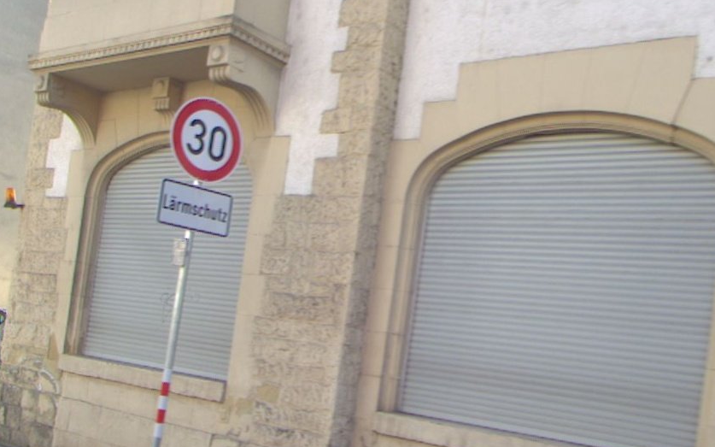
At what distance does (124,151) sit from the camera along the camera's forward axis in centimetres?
952

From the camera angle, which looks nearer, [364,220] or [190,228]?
[190,228]

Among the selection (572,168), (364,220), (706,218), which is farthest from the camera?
(364,220)

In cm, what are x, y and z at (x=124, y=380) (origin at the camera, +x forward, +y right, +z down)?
(865, -244, 157)

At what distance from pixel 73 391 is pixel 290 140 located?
3822 mm

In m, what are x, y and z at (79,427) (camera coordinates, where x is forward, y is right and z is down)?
(9.03, -3.07, 2.15)

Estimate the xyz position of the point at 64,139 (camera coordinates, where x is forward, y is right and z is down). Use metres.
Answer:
(10.16, -3.47, -0.94)

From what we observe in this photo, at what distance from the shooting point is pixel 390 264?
7355 mm

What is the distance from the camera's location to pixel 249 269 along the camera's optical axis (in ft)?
26.1

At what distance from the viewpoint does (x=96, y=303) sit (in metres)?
9.54

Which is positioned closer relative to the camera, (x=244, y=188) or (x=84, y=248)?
(x=244, y=188)

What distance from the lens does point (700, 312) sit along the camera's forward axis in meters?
5.92

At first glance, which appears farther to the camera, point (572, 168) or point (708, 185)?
point (572, 168)

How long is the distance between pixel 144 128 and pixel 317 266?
2.98 m

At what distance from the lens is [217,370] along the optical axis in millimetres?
8220

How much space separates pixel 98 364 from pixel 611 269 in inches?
217

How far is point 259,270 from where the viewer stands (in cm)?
784

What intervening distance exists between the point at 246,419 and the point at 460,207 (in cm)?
266

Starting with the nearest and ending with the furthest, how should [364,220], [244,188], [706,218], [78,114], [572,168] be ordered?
[706,218]
[572,168]
[364,220]
[244,188]
[78,114]

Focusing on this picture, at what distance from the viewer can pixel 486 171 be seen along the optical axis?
719 cm

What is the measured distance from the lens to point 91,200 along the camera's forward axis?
32.0 ft

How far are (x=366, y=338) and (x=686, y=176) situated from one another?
2.86 meters

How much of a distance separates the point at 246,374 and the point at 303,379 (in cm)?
70
